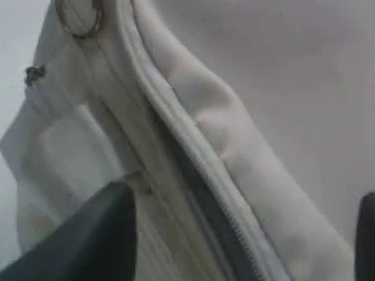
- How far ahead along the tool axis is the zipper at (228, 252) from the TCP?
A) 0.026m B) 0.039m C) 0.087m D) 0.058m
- D
